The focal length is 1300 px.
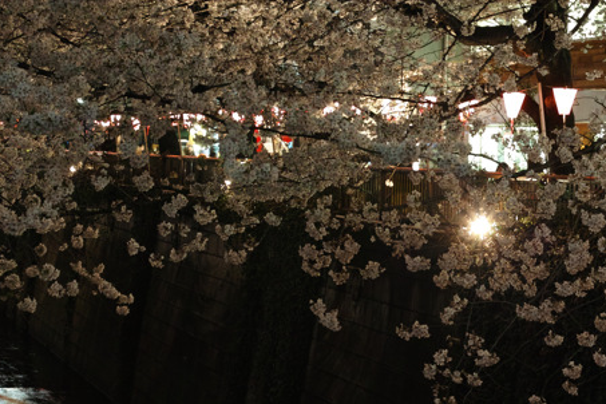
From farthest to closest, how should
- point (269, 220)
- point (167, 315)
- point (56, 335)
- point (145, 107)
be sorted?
point (56, 335) > point (167, 315) > point (269, 220) > point (145, 107)

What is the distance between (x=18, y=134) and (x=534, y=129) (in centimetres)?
965

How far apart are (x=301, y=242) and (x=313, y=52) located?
3332 millimetres

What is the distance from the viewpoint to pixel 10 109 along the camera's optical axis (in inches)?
249

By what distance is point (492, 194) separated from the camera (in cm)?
792

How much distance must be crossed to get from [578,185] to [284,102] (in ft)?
6.86

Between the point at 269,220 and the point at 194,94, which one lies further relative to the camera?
the point at 269,220

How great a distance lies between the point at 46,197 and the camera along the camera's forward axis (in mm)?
8019

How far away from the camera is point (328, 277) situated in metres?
12.8

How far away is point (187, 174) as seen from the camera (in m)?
17.5

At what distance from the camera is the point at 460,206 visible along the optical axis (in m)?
8.79

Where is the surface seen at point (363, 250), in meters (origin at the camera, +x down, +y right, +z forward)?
(0.44, 0.54, 11.78)

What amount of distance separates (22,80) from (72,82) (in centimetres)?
90

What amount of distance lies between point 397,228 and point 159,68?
3003mm

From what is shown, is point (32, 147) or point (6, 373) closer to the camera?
point (32, 147)

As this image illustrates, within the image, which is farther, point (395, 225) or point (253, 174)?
point (395, 225)

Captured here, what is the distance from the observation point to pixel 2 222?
6809mm

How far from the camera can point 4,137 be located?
773cm

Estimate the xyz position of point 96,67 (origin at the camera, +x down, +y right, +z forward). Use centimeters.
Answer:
(-81, -123, 784)

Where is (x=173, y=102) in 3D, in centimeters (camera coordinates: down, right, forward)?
(-60, -78, 784)

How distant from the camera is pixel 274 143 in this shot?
12.5 metres

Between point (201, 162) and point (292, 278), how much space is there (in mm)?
3912

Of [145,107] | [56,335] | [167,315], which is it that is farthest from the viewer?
[56,335]
